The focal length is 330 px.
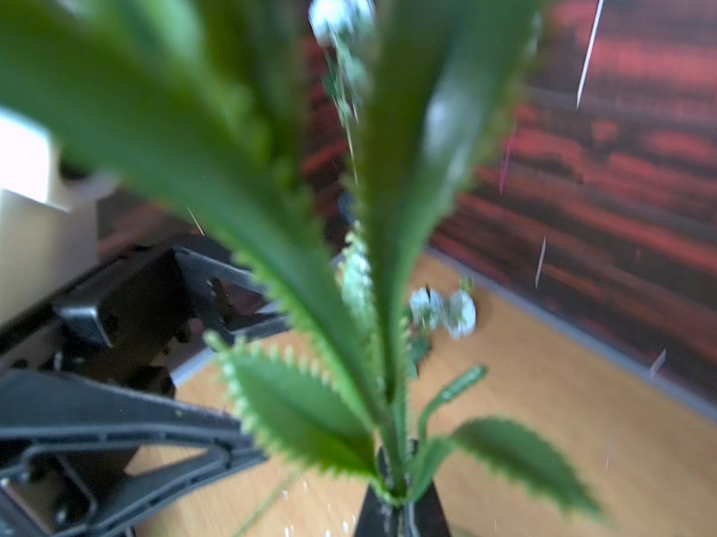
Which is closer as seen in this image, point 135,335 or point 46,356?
point 46,356

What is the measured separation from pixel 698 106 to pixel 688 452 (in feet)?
1.441

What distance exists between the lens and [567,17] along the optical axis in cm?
37.9

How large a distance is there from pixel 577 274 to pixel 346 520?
0.516 m

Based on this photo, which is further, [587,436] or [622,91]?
[587,436]

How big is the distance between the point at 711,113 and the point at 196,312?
0.509 meters

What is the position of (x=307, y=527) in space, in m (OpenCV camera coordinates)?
(-0.070, 0.343, 0.472)

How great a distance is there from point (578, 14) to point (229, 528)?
0.782m

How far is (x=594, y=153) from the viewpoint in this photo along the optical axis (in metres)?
0.426

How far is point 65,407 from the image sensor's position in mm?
104

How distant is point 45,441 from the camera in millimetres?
104

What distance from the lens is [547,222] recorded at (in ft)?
1.762

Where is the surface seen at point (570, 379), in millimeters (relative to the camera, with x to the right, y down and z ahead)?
(370, 180, 538)

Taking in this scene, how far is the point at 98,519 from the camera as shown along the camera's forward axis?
0.121 metres

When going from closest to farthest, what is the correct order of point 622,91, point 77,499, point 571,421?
point 77,499, point 622,91, point 571,421

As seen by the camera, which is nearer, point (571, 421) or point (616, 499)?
point (616, 499)

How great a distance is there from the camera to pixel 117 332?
0.144 meters

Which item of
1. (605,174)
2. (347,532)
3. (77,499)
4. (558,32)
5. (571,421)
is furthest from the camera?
(571,421)

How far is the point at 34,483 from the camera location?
0.108 meters

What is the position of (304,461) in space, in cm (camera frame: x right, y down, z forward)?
(-1.3, 4.5, 8.4)

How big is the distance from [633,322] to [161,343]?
63.9cm

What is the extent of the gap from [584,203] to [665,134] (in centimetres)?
12.7

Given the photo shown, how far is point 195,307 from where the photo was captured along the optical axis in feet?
0.605
